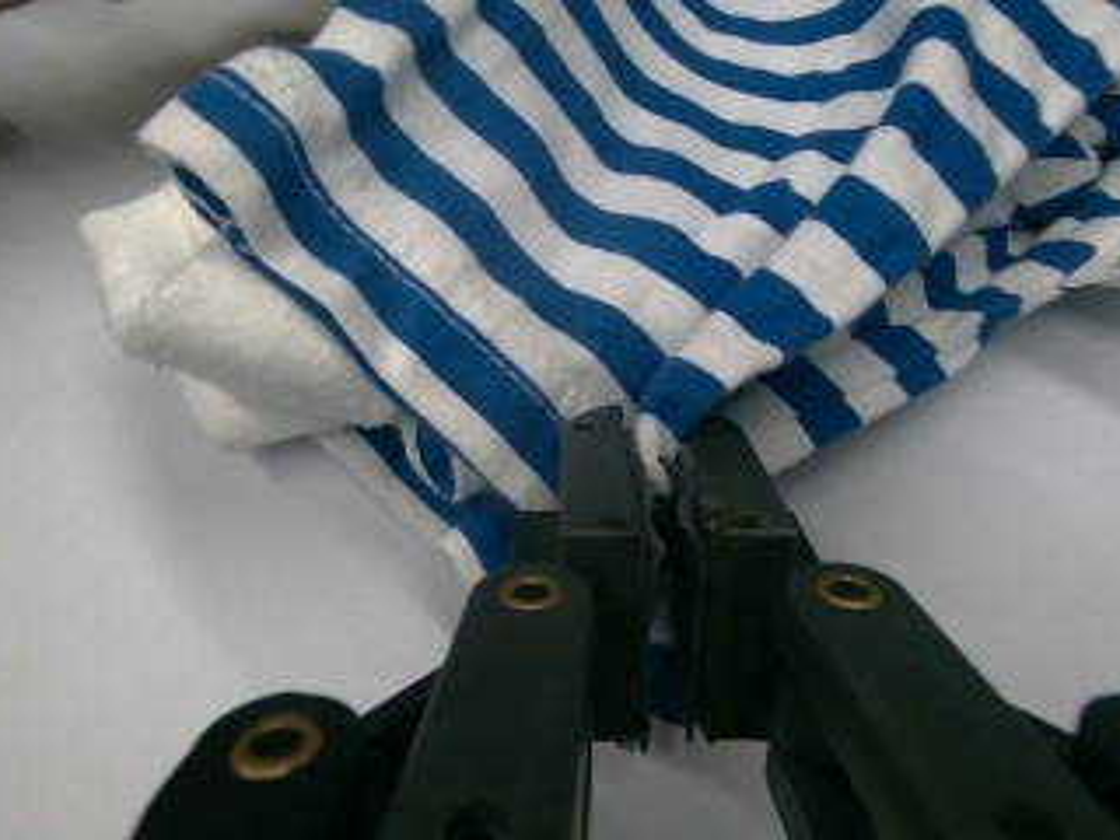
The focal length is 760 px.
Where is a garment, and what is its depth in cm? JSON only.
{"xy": [519, 215], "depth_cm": 10.1}
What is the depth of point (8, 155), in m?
0.203
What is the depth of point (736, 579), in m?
0.072
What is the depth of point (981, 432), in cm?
12.7
